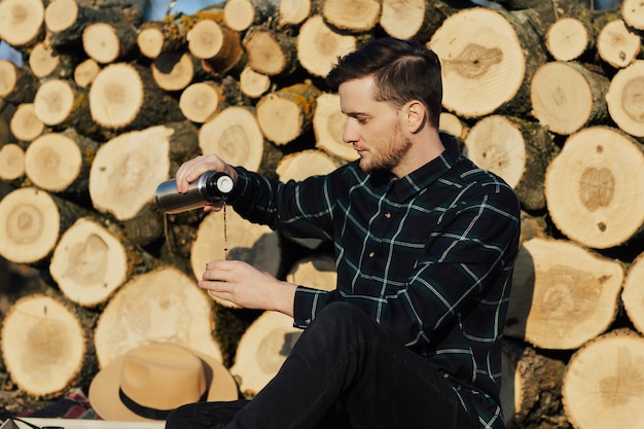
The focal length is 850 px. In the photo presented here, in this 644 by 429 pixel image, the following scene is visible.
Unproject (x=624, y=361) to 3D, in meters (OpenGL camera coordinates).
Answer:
(1.17, -0.57, -3.29)

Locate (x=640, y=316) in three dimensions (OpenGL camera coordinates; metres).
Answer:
(1.22, -0.39, -3.25)

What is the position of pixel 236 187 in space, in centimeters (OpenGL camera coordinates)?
(-29, 9, -289)

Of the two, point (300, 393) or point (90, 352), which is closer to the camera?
point (300, 393)

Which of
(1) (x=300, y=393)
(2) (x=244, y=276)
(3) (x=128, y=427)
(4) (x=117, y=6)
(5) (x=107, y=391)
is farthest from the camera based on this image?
(4) (x=117, y=6)

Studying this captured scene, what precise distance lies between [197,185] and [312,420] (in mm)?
1027

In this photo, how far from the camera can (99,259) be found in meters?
4.45

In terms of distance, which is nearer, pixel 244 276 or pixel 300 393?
pixel 300 393

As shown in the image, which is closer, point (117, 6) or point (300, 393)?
point (300, 393)

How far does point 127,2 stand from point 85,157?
4.65 feet

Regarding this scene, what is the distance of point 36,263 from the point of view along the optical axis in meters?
4.73

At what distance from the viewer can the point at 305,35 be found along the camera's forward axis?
4070mm

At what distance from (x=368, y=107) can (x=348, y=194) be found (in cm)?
42

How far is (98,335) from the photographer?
14.5 feet

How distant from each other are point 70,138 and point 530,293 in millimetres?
2651

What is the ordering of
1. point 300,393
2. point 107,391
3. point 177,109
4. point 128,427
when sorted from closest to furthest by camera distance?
point 300,393 < point 128,427 < point 107,391 < point 177,109

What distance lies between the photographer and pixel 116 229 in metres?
4.44

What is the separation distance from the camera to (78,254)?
452 cm

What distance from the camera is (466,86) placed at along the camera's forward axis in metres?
3.68

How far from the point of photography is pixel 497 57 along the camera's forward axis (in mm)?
3604

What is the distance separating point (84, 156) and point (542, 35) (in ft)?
8.16

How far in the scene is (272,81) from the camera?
4.26m

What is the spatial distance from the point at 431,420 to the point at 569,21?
2107mm
